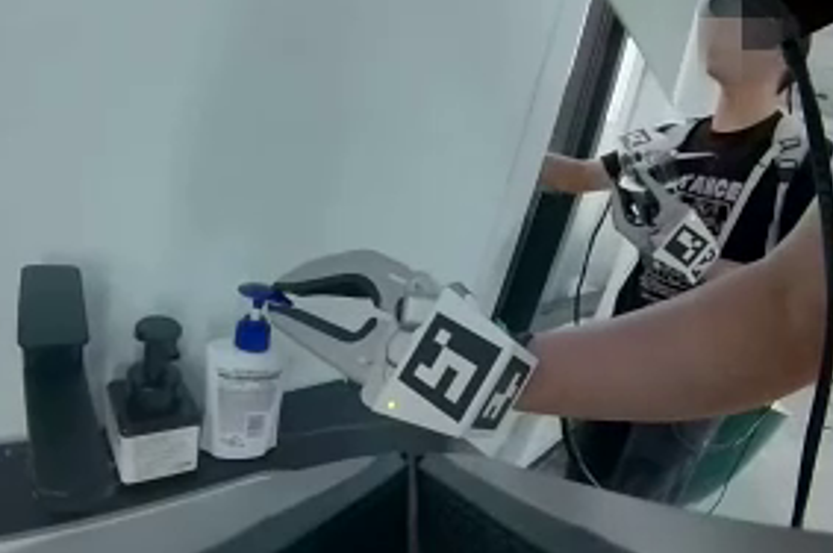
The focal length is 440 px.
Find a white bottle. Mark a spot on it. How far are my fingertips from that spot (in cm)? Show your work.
Where the fingertips would meet: at (447, 450), depth: about 11.0 cm
White bottle: at (245, 398), depth: about 35.6 cm
Ahead = object depth - fingertip depth = 35.6 - 11.0 = 24.6 cm
Right of the fingertips: about -15.5 cm
Down from the fingertips: about 7.8 cm
Distance = sqrt(ahead^2 + right^2 + down^2) = sqrt(24.6^2 + (-15.5)^2 + 7.8^2) = 30.1 cm
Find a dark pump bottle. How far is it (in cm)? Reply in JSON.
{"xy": [151, 416], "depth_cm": 30.8}
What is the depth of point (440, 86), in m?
0.516
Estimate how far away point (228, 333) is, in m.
0.427
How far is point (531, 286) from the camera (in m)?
1.525
